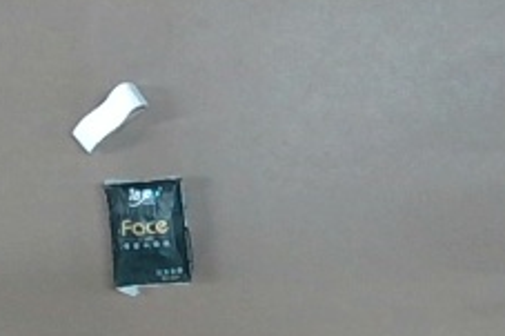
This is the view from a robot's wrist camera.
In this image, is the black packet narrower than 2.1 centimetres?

No

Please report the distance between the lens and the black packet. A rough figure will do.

The camera is 59 centimetres from the black packet.

